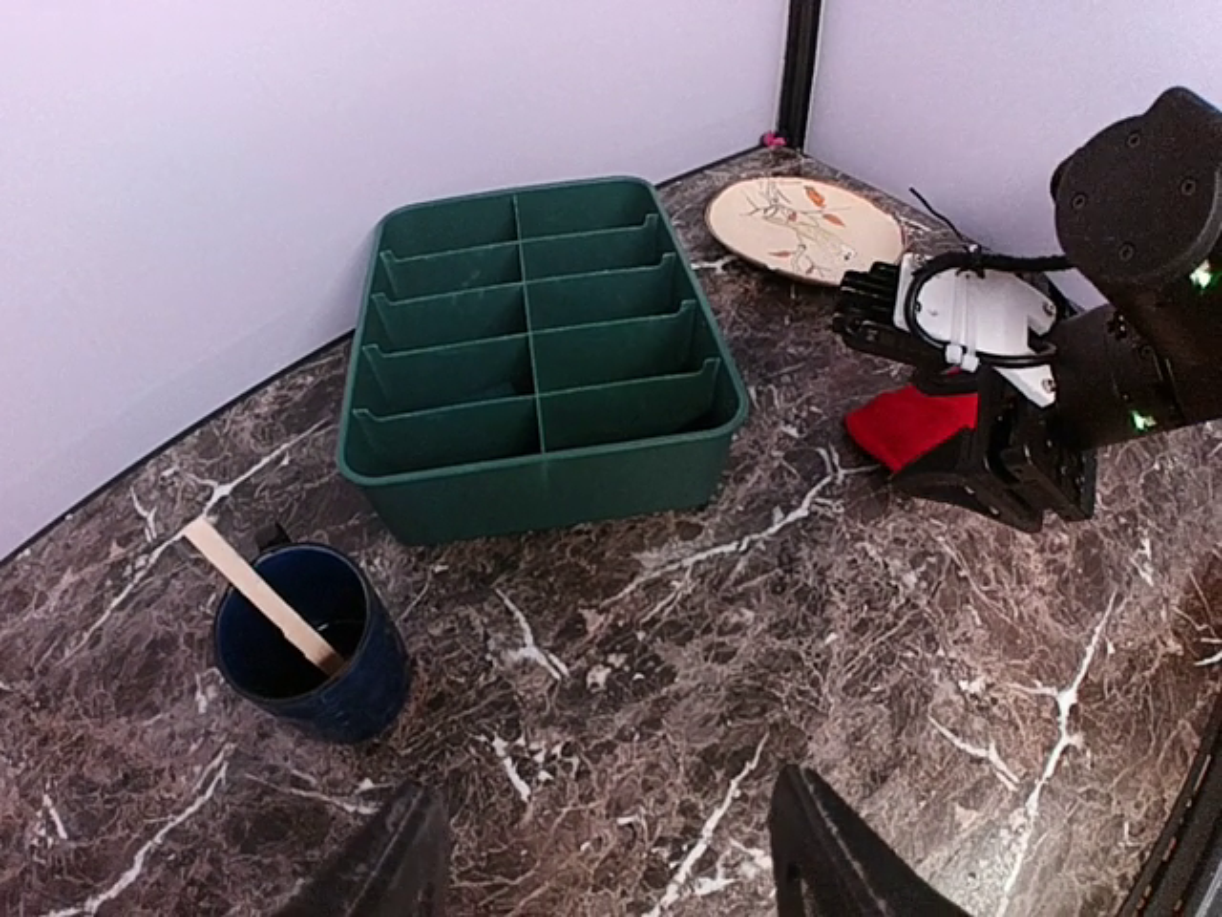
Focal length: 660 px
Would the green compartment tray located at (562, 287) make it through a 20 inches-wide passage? yes
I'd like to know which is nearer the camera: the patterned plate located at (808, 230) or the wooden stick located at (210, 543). Looks like the wooden stick.
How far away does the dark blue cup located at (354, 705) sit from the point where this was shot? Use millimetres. Somewhere near 291 millimetres.
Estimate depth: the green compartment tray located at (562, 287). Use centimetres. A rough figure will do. I'd estimate 47 centimetres.
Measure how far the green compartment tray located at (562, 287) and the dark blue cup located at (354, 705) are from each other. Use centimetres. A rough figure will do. Roughly 32 centimetres.
